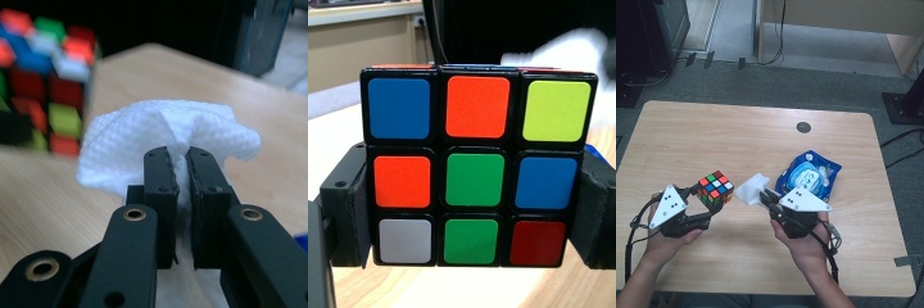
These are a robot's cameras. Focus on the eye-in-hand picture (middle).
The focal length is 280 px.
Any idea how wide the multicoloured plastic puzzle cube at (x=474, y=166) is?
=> 2.5 inches
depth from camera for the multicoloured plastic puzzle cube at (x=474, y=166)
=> 3.2 inches
